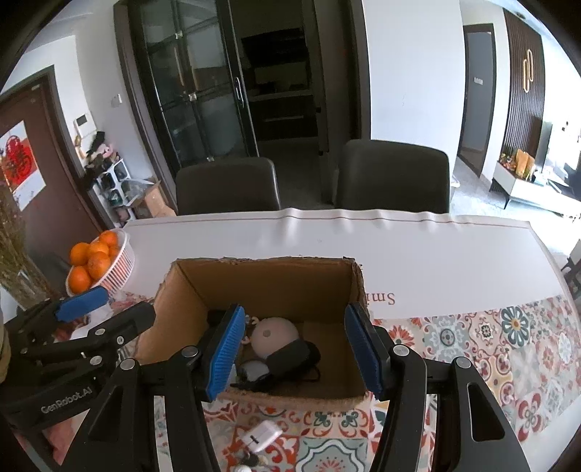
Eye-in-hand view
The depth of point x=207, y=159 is 1.480 metres.
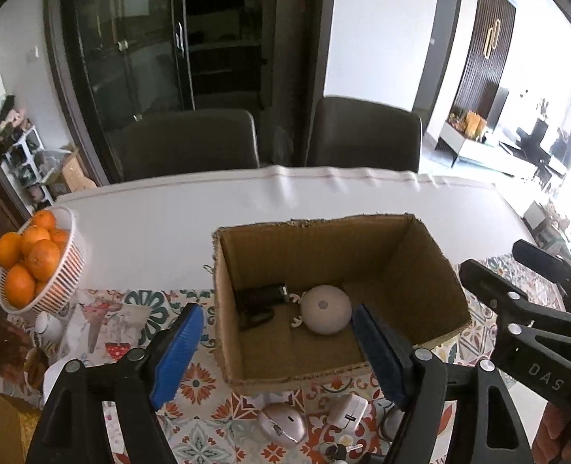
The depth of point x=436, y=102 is 2.155 metres.
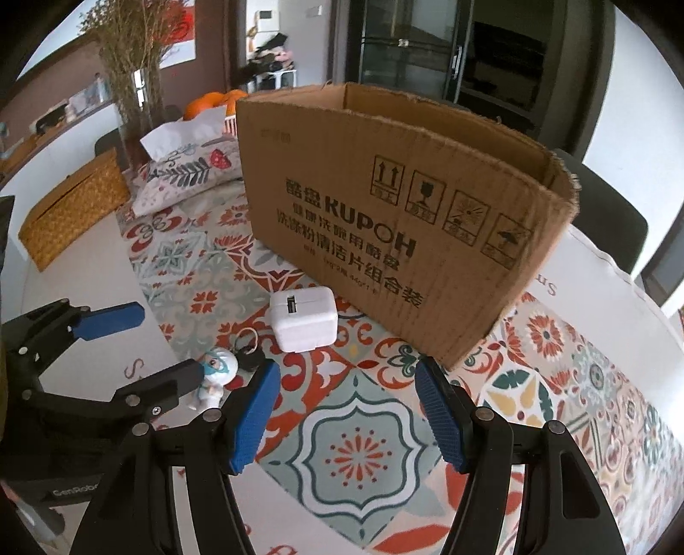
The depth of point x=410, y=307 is 0.170 metres.
